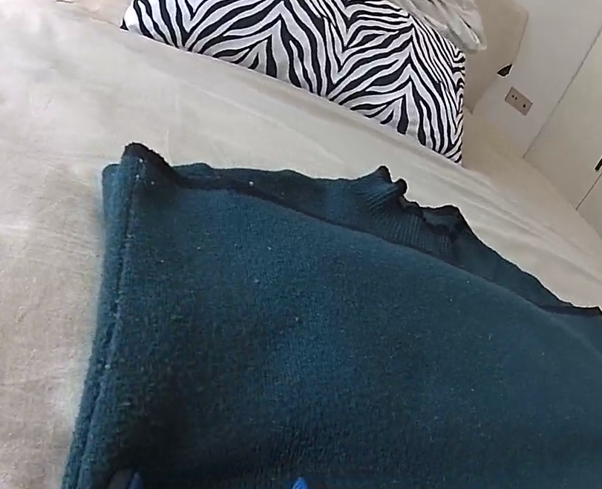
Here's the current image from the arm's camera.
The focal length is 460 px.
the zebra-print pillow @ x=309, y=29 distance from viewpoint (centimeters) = 66.8
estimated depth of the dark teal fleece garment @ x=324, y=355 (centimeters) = 17.6
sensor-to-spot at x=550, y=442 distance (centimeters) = 21.0
